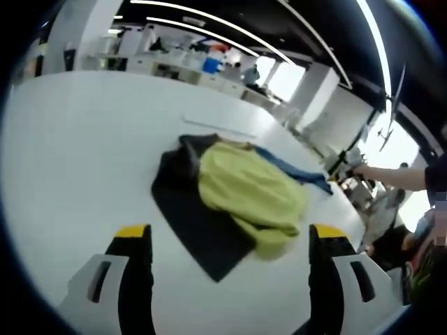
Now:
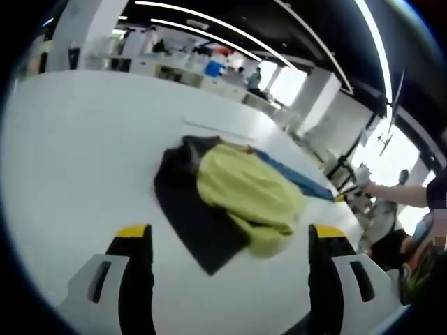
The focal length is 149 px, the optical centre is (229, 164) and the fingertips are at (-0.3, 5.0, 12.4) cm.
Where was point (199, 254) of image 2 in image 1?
[201, 257]
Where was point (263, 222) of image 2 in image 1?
[268, 224]
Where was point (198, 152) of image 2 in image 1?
[196, 151]
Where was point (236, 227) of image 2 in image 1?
[241, 231]
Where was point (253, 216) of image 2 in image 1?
[258, 218]
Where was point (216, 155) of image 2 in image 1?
[214, 154]
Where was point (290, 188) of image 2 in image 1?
[293, 186]
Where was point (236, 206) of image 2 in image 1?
[239, 208]
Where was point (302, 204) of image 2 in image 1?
[306, 203]
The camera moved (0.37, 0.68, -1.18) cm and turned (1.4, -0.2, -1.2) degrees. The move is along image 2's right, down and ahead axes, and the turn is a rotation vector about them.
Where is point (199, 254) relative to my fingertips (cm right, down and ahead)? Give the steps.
In image 1: (201, 257)
Lens distortion: too large to triangulate
Depth by eye ≈ 17.1 cm
Right of the camera ≈ -4.0 cm
Down from the camera ≈ 12.2 cm
Offset = (right, down, depth) − fingertips = (-4.0, 12.2, 17.1) − (-0.3, 5.0, 12.4) = (-3.7, 7.2, 4.7) cm
If I closed now, would that point be between the fingertips? no
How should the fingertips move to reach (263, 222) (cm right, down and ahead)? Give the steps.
In image 1: (268, 224)
Lens distortion: small
Corrected for the turn = (268, 224) rotated by (-1.4, 0.2, 1.2) degrees = (268, 229)
Disparity in y = 229 − 222 = 7 px, too small to triangulate
Depth by eye ≈ 22.3 cm
Right of the camera ≈ 5.6 cm
Down from the camera ≈ 9.4 cm
Offset = (right, down, depth) − fingertips = (5.6, 9.4, 22.3) − (-0.3, 5.0, 12.4) = (5.9, 4.4, 9.9) cm
If I closed now, would that point be between the fingertips? no
